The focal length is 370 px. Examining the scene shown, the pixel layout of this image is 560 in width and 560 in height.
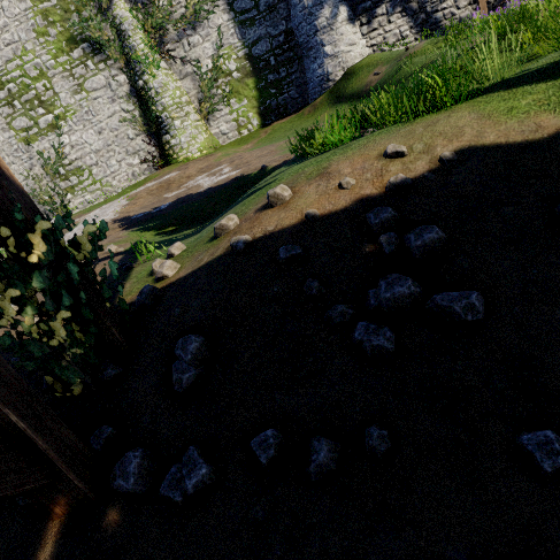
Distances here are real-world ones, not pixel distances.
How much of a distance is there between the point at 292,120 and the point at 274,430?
71.8ft

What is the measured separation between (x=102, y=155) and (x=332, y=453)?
82.1 feet

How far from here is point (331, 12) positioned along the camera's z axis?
62.5 feet

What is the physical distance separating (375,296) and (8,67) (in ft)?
87.0

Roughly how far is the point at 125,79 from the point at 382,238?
2373 cm

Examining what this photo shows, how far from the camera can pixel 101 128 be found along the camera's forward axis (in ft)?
71.7

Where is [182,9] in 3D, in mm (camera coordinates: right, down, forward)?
(-5693, -15602, 20435)

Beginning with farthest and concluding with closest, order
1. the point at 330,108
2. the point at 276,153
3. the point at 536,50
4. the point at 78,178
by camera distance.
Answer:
1. the point at 78,178
2. the point at 330,108
3. the point at 276,153
4. the point at 536,50

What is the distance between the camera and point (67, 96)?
20822 millimetres

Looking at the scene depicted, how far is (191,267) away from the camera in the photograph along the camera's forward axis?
431 centimetres

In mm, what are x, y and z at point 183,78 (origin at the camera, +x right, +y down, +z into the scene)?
(-5970, -12313, 21794)

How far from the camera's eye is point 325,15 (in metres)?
19.1

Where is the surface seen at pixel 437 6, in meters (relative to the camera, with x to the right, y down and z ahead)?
(8.39, -14.72, 20.15)

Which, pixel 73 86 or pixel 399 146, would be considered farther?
pixel 73 86

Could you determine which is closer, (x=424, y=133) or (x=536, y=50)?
(x=424, y=133)

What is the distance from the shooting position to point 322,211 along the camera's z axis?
3.76 metres

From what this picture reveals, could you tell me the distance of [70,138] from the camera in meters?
21.7

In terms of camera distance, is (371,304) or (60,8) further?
(60,8)

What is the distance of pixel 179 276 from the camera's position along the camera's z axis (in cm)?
428

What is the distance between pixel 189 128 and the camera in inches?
865

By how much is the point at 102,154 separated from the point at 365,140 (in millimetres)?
22644

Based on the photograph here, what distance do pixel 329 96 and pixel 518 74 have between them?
1739 cm

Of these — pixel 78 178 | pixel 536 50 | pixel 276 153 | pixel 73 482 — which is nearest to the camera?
pixel 73 482
